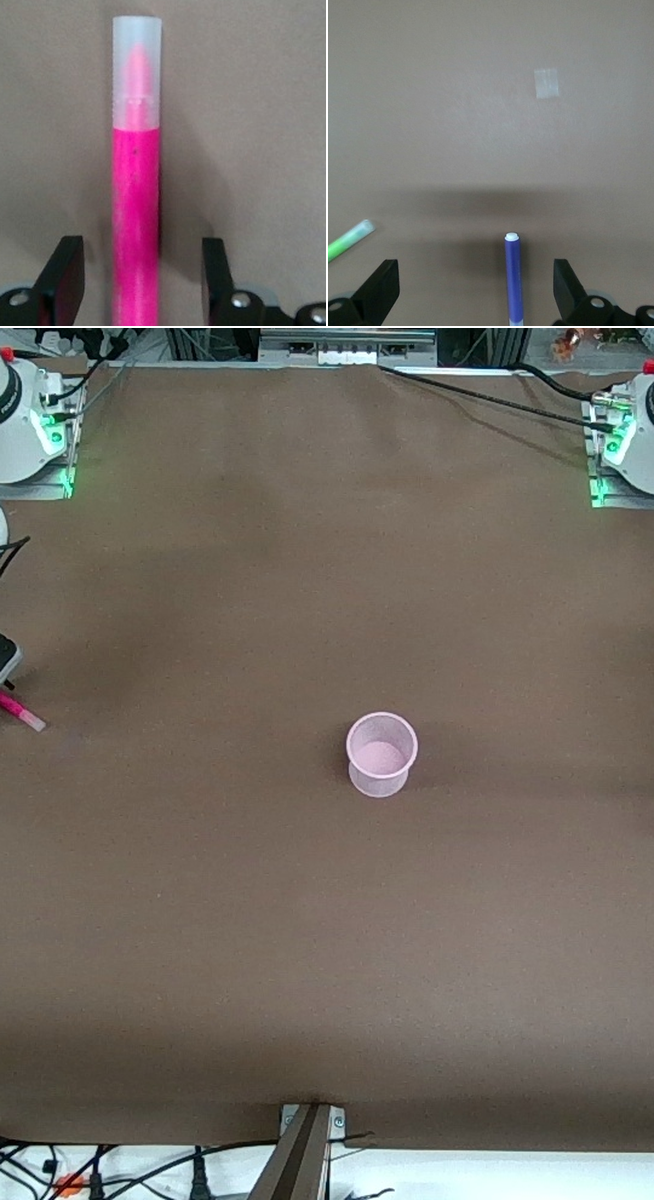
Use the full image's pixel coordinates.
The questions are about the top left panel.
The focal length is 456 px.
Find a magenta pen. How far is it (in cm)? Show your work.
Pixel: (134, 175)
Endpoints: (111, 200), (159, 201)
Size in the image = √((159 - 111)² + (201 - 200)²) = 48 px
True size ≈ 1.5 cm
Depth = focal length · true size / size in the image = 456 · 1.5 / 48 = 14.2 cm
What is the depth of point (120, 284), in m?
0.15
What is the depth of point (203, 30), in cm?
15.0
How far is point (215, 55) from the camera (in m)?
0.15
